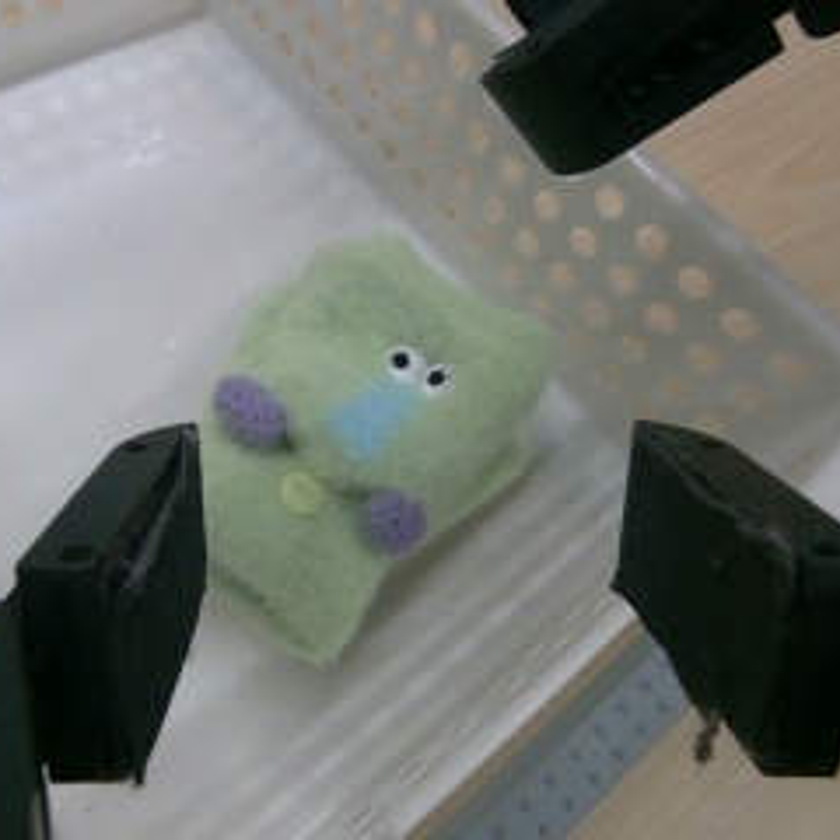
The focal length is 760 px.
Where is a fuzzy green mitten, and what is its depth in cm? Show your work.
Position in the image: (386, 376)
Endpoints: (245, 326), (446, 526)
Apparent size = √((446 - 245)² + (526 - 326)²) = 284 px
Actual size ≈ 7.8 cm
Distance from the camera = focal length × actual size / apparent size = 760 × 7.8 / 284 = 20.9 cm
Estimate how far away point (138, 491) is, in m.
0.081
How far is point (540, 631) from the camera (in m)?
0.217
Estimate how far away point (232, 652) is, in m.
0.204
